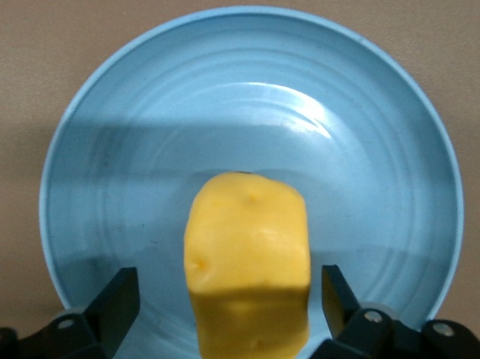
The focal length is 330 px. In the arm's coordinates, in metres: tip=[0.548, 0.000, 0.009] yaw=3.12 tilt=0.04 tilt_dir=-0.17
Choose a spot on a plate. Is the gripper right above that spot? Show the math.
Plate: at (280, 94)
Spot straight below the gripper: (230, 277)
Error right in the picture ≈ 0.026 m
Error up in the picture ≈ 0.091 m
Picture right, in the arm's axes = (cos(yaw), sin(yaw)) = (cos(3.12), sin(3.12)) = (-1.000, 0.022)
Picture up, in the arm's axes = (-sin(yaw), cos(yaw)) = (-0.022, -1.000)
Move = error right × picture right + error up × picture up = 0.026 × (-1.000, 0.022) + 0.091 × (-0.022, -1.000) = (-0.028, -0.090) m
New position = tip + move = (0.548, 0.000) + (-0.028, -0.090) = (0.520, -0.090) m
Length of the move = √((-0.028)² + (-0.090)²) = 0.094 m
Lined up (within 0.02 m)? 0.094 ≥ 0.02, so no
